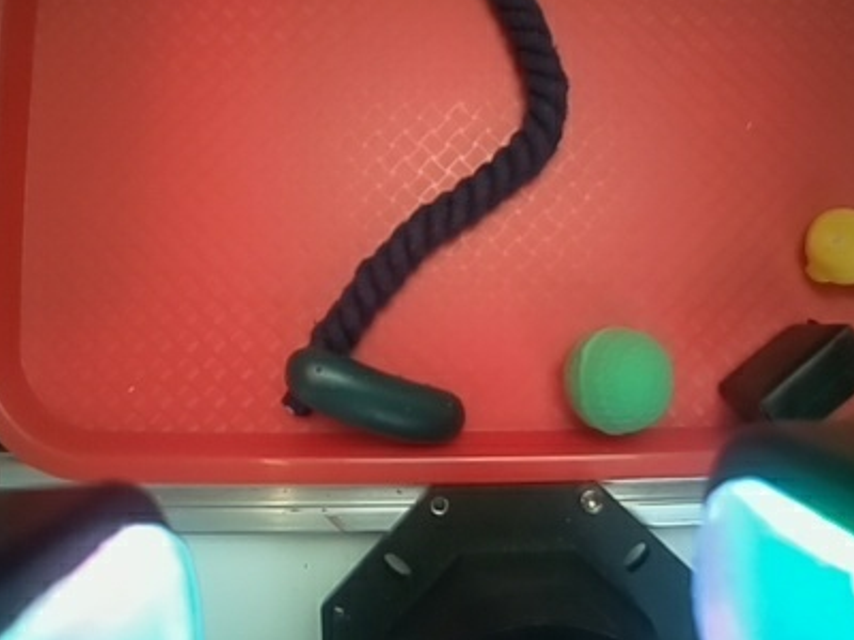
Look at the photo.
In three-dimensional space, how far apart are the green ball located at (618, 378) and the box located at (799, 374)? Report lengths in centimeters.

6.4 cm

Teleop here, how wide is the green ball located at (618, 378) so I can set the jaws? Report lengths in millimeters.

41 mm

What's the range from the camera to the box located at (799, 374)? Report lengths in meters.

0.246 m

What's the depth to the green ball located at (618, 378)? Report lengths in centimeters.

26.6 cm

